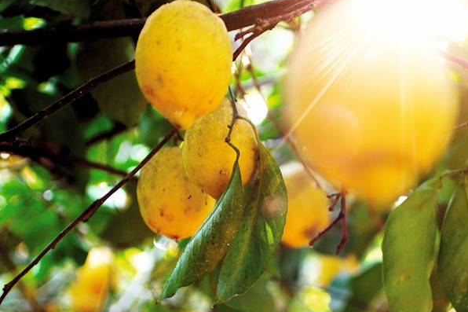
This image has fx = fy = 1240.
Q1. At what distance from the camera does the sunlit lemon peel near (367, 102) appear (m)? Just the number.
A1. 0.545

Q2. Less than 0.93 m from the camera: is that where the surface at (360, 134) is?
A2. Yes.

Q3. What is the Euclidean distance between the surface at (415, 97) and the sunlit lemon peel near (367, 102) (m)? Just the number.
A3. 0.022

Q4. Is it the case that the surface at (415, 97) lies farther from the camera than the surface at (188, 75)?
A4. Yes.

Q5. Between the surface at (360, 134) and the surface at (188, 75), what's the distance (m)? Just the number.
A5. 0.129

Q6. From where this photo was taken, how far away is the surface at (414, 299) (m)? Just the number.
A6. 0.490

